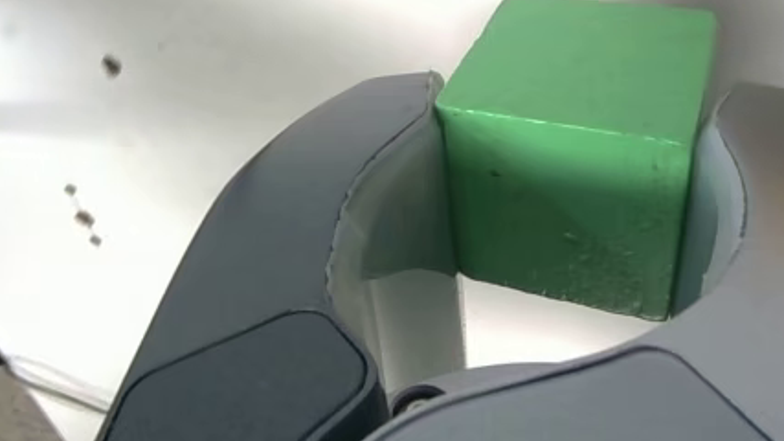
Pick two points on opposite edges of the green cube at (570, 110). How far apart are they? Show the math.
Real size: about 5.2 cm
Edge pixels: (542, 294), (587, 0)
Apparent size = sqrt((587 - 542)^2 + (294 - 0)^2) = 297 px
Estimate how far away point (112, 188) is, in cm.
37.3
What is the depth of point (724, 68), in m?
0.241
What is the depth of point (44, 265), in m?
0.438
